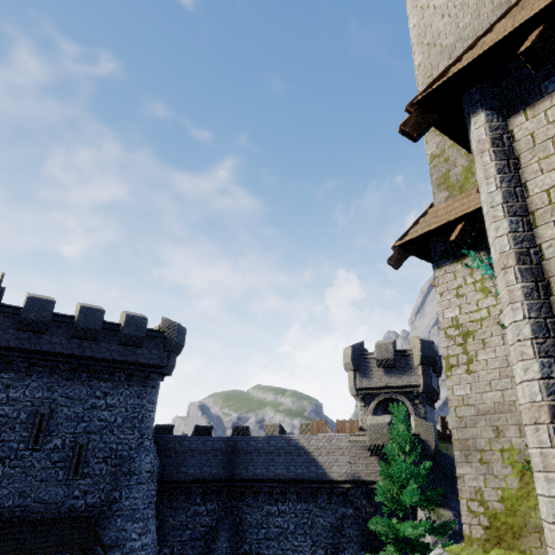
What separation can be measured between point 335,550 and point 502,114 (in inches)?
1070

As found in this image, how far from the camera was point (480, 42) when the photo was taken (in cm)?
553

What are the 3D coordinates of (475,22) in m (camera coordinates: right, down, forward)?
(4.80, -6.19, 9.50)

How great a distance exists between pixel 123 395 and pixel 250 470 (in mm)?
9458

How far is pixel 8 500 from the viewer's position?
22616 millimetres

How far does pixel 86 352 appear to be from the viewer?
84.7 ft

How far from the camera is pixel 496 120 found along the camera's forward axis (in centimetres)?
477

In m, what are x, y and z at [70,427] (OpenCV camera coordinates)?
(-10.87, 7.93, 24.81)

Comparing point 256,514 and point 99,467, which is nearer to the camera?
point 99,467

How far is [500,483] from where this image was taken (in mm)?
6765

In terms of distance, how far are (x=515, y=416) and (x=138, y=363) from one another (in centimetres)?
2389

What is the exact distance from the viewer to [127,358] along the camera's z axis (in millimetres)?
26936

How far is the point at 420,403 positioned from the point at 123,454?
19.2m

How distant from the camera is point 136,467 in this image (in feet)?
84.3

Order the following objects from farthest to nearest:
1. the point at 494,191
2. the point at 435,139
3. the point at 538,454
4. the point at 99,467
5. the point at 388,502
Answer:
the point at 99,467, the point at 388,502, the point at 435,139, the point at 494,191, the point at 538,454

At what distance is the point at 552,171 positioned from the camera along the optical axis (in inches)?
164

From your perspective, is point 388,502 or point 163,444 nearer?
point 388,502

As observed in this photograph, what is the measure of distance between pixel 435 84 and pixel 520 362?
373cm

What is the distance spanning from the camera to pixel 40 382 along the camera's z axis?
24685 mm

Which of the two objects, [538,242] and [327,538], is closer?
[538,242]

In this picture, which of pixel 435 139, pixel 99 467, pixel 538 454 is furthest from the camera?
pixel 99 467

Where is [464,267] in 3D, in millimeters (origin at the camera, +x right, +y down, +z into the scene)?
(3788, -214, 8183)

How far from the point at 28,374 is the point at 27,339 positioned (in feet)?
5.90
